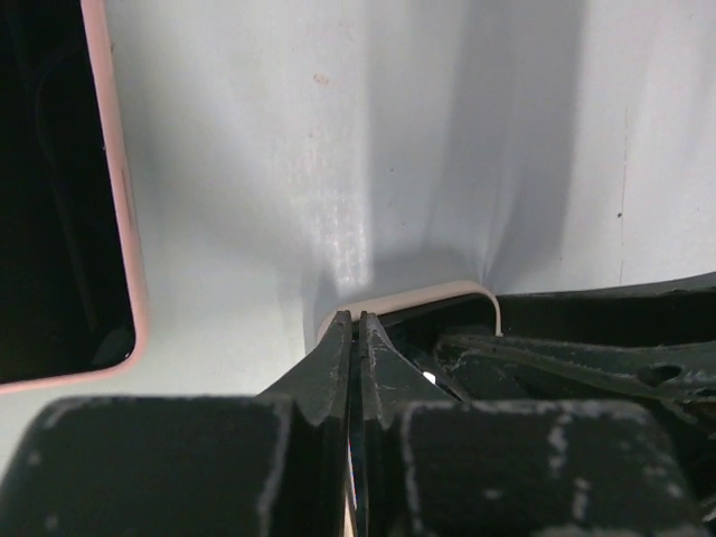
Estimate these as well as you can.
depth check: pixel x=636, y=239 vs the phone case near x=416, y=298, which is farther Pixel x=636, y=239 is the more distant one.
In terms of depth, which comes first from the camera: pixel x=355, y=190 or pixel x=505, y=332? Should be pixel x=355, y=190.
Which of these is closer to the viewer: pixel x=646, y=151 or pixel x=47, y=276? It's pixel x=47, y=276.
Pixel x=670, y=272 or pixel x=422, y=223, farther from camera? My answer is pixel x=670, y=272.
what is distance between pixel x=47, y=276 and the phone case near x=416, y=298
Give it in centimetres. About 12.0 centimetres.
